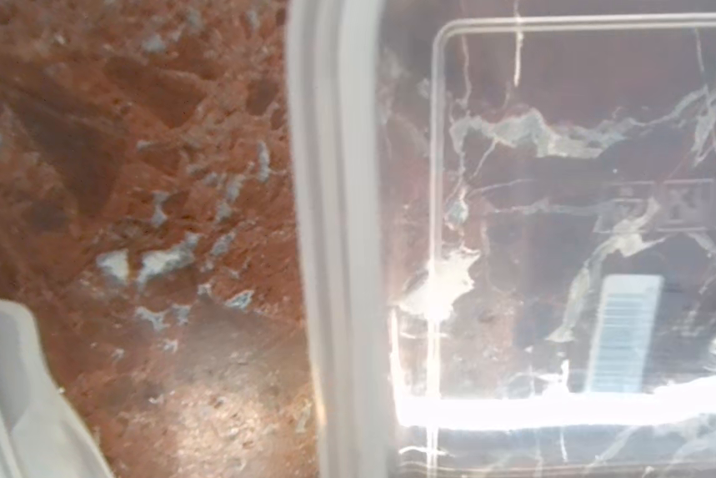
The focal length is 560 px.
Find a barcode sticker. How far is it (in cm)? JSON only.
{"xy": [628, 309], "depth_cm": 14.6}
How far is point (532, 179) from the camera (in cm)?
12.9
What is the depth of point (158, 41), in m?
0.102
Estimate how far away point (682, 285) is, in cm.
14.7
